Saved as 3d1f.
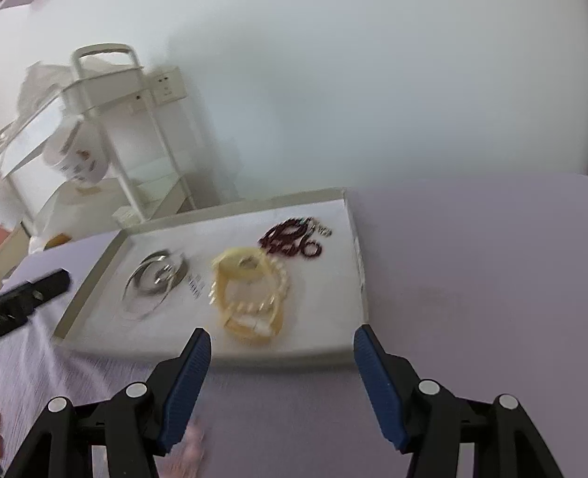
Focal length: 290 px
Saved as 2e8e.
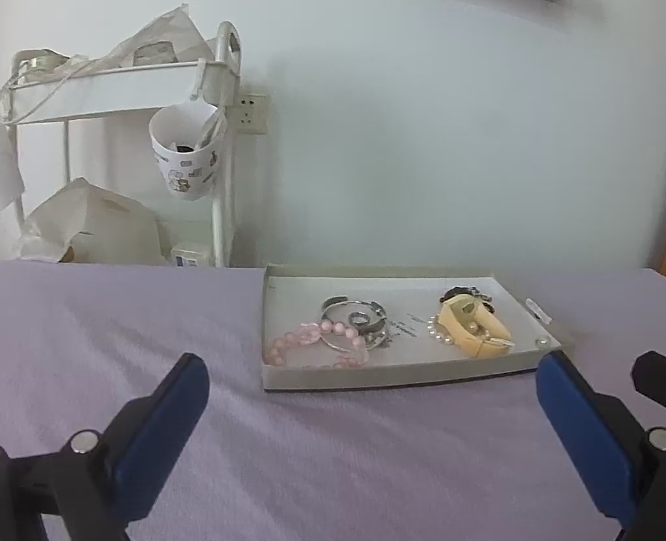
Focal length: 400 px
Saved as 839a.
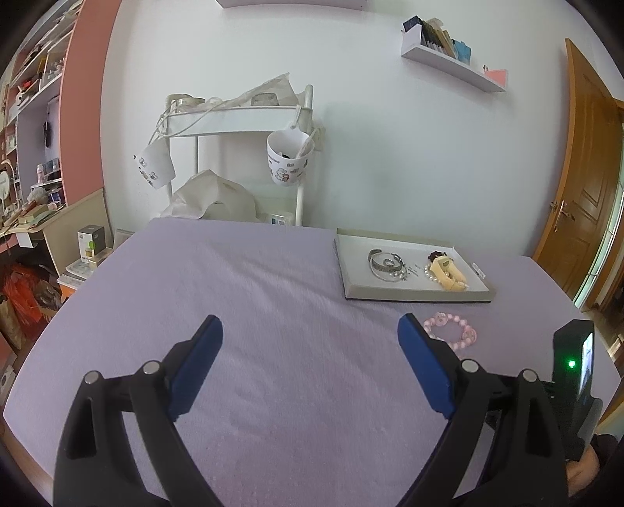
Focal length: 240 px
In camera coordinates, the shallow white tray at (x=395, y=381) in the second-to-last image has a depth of 318mm.
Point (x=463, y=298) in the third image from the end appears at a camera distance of 192mm.
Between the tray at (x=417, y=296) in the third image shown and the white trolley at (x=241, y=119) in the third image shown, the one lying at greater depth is the white trolley.
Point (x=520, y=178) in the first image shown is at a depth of 301mm.
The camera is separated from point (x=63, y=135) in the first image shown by 339mm.
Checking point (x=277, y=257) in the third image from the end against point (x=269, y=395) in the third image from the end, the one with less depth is point (x=269, y=395) in the third image from the end.
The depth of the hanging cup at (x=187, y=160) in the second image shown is 442mm.
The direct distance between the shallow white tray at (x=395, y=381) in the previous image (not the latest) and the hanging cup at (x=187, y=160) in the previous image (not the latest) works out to 339mm.
